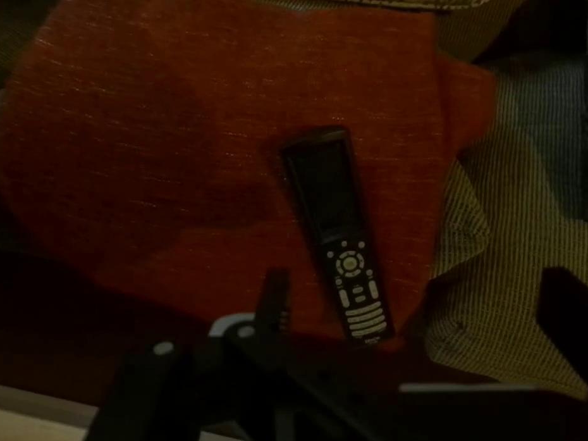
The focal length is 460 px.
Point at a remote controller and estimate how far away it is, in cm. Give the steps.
Position in the image: (337, 228)
Edges: (310, 243), (368, 230)
Span in the image = √((368 − 310)² + (243 − 230)²) = 59 px
Physical span ≈ 5.3 cm
Distance = focal length × physical span / span in the image = 460 × 5.3 / 59 = 41.3 cm
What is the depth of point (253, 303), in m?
0.495
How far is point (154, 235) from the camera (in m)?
0.461
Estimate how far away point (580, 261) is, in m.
0.498
